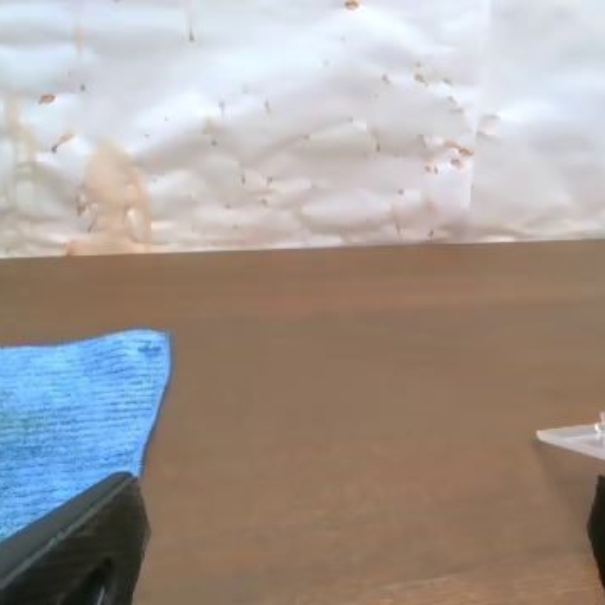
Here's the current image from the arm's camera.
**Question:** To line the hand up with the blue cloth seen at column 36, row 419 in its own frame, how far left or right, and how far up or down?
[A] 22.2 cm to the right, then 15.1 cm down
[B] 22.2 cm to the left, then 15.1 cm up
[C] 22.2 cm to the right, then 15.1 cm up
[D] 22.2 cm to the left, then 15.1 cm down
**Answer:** D

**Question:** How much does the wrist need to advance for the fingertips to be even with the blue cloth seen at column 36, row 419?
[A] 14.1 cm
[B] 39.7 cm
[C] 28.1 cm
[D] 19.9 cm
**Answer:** D

